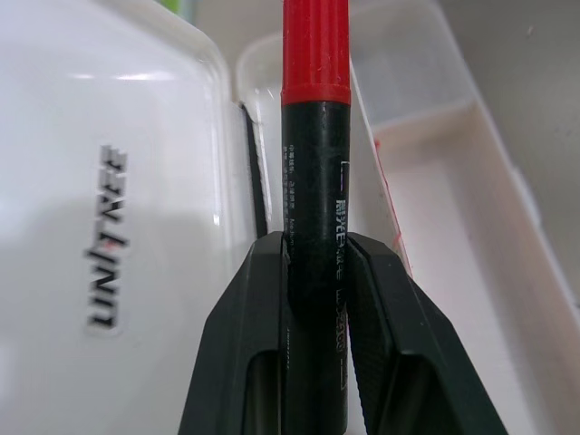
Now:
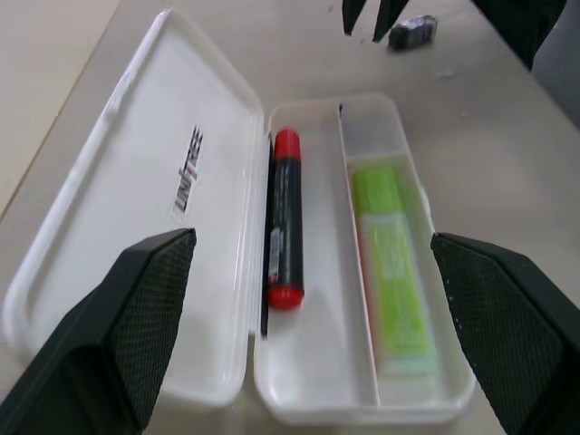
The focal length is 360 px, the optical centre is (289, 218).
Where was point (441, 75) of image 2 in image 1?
out of view
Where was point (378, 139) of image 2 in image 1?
[417, 82]
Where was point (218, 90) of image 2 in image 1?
[139, 41]
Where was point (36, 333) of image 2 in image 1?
out of view
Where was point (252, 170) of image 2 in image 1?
[227, 177]
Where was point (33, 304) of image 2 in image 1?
out of view
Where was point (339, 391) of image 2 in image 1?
out of view
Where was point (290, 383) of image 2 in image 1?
out of view
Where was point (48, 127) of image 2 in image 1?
out of view
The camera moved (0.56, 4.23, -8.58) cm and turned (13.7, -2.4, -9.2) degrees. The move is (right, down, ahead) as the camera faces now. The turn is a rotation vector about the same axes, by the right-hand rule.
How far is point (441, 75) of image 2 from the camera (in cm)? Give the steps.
In image 1: out of view, so can't triangulate
Estimated depth ≈ 28.0 cm
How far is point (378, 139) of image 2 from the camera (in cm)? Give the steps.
In image 1: (417, 82)
Lens distortion: small
Corrected for the turn = (417, 82) rotated by (-13.7, 2.4, 9.2) degrees = (440, 194)
Parallax in x = 440 - 378 = 62 px
Pixels from centre = 440 - 289 = 151 px
Depth = (focal length × move right - pixels from centre × move ahead) / parallax = (360 × 0.56 - 151 × (-8.58)) / 62 = (201.6 - (-1295.58)) / 62 = 1497.18 / 62 = 24.1 cm
